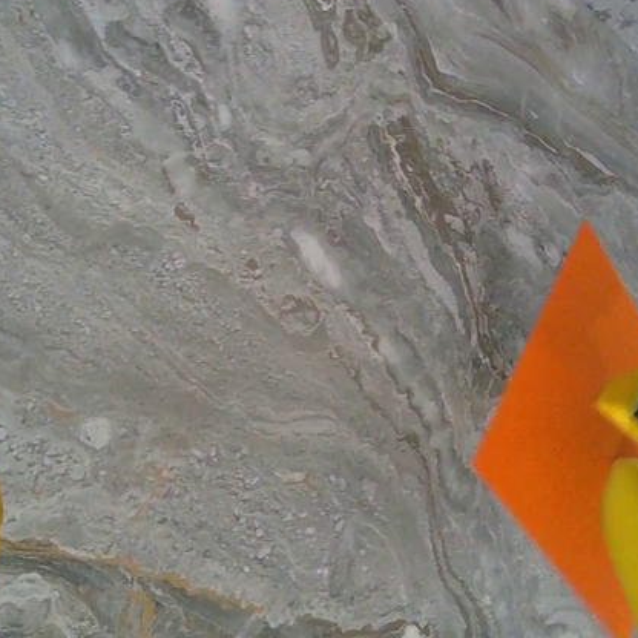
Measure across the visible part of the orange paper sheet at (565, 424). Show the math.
Physical size ≈ 21.0 cm
Endpoints: (551, 560), (588, 225)
Size in pixels = √((588 − 551)² + (560 − 225)²) = 337 px
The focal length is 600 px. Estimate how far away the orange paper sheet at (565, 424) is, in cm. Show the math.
Depth = focal length × physical size / size in pixels = 600 × 21.0 / 337 = 37.4 cm
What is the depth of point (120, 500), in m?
0.20
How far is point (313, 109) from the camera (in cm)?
26.9
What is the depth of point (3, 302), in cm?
18.5
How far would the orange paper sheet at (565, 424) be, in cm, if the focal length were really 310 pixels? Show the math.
Depth = focal length × physical size / size in pixels = 310 × 21.0 / 337 = 19.3 cm
